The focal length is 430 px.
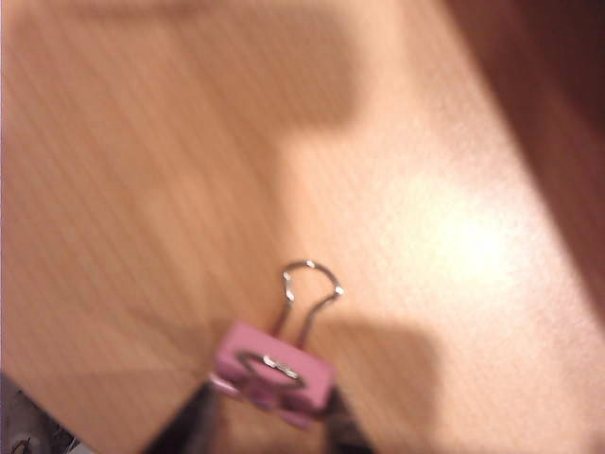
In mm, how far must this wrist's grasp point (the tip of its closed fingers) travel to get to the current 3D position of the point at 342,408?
20

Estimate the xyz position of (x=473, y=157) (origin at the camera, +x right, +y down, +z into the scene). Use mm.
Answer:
(35, -14, 91)

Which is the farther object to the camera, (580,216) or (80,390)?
(80,390)

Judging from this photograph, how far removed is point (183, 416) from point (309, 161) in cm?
5.8

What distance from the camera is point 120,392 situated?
11.1 centimetres

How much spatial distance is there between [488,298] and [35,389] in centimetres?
11.7

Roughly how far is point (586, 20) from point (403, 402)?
9.0cm

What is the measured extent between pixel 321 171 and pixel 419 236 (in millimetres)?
26

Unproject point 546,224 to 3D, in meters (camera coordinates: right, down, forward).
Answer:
(0.051, 0.000, 0.091)

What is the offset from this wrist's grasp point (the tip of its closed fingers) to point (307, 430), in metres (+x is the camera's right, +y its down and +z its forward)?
(0.009, 0.013, 0.009)

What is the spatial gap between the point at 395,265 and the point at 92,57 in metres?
0.08

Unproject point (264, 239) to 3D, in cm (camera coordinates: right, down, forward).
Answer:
(-1.0, 0.3, 10.0)

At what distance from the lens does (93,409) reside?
11.2 cm

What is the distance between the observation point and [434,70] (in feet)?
0.29

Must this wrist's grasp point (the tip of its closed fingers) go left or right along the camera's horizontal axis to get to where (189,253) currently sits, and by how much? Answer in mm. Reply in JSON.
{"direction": "left", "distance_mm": 19}

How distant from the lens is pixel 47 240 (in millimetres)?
107

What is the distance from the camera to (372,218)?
9.6cm

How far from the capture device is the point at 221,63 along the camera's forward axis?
0.10 metres

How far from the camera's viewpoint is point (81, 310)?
108 millimetres

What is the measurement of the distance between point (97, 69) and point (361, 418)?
0.311 ft

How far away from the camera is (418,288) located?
0.10 meters

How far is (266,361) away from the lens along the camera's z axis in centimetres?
9.1
